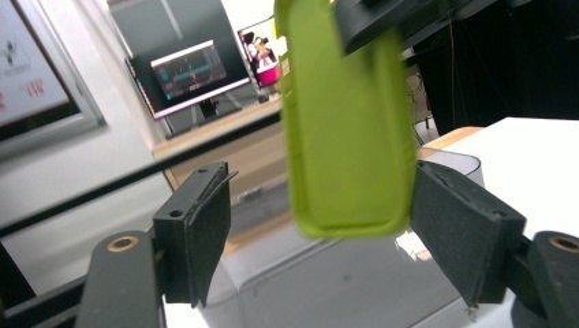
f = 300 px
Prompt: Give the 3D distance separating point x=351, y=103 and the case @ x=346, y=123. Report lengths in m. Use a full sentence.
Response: The direct distance between point x=351, y=103 and the case @ x=346, y=123 works out to 0.010 m.

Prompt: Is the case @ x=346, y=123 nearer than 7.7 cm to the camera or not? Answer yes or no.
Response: No

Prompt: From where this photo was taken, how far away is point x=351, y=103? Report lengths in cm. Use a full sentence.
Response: The estimated depth of point x=351, y=103 from the camera is 14.3 cm.

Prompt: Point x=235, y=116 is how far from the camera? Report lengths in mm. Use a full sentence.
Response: From where the picture was taken, point x=235, y=116 is about 1411 mm away.

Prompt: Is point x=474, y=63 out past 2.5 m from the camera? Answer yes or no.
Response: No

